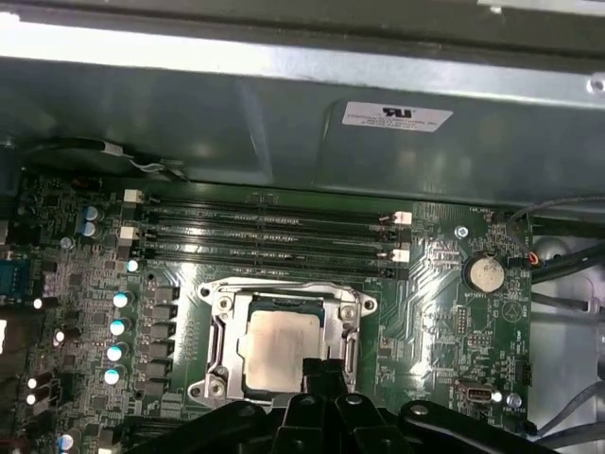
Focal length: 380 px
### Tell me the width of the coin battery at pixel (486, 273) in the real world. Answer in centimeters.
My estimate is 2.4 centimeters.

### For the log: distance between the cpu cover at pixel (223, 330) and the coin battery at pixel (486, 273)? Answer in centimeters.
Around 15.2 centimeters, point to point.

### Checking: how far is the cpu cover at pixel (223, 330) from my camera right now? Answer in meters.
Looks like 0.207 meters.

